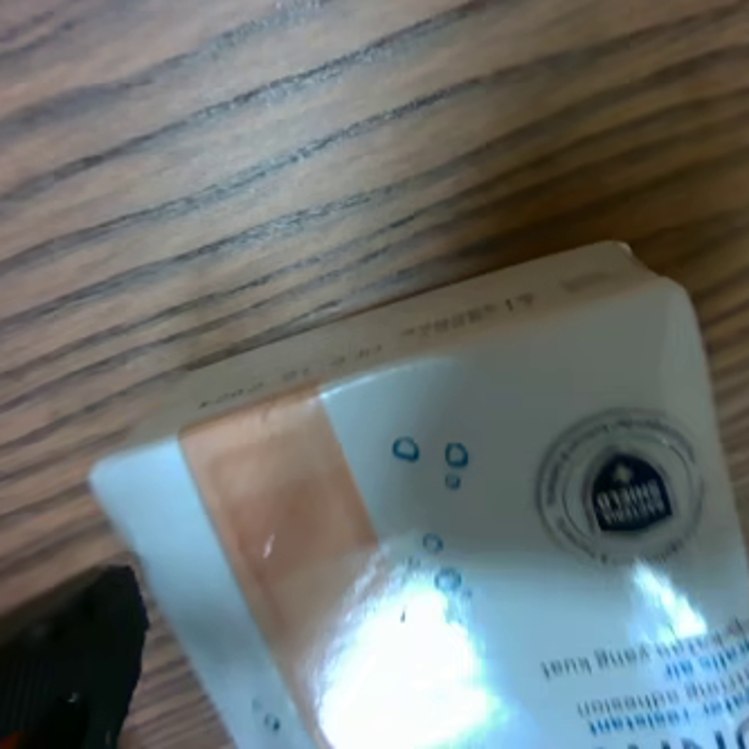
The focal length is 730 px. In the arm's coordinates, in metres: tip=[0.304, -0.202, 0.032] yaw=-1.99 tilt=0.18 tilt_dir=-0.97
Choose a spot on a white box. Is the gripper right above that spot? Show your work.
White box: at (419, 502)
Going straight down, the gripper lands at: (476, 600)
Error right in the image ≈ -0.007 m
Error up in the image ≈ 0.014 m
Image right, in the arm's axes = (cos(yaw), sin(yaw)) = (cos(-1.99), sin(-1.99)) = (-0.407, -0.913)
Image up, in the arm's axes = (-sin(yaw), cos(yaw)) = (0.913, -0.407)
Move = error right · image right + error up · image up = -0.007 · (-0.407, -0.913) + 0.014 · (0.913, -0.407) = (0.016, 0.001) m
Goal = tip + move = (0.304, -0.202) + (0.016, 0.001) = (0.320, -0.201) m
Distance to move = √(0.016² + 0.001²) = 0.016 m
Lined up (within 0.02 m)? 0.016 < 0.02, so yes
